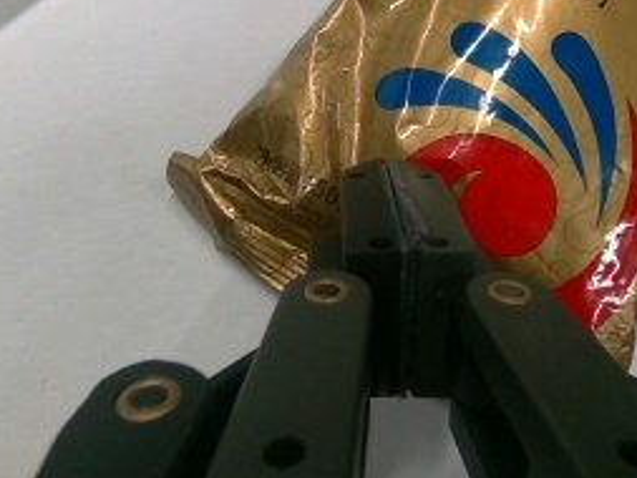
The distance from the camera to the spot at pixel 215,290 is 4.3in.
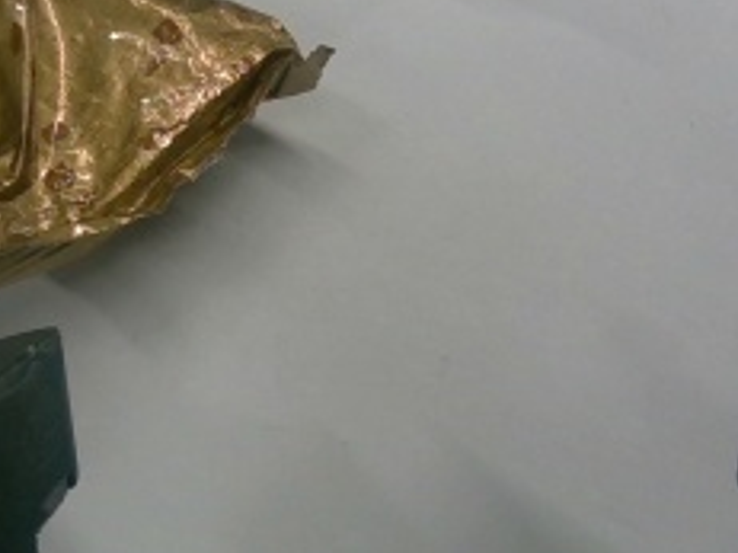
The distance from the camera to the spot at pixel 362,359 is 5.7in.
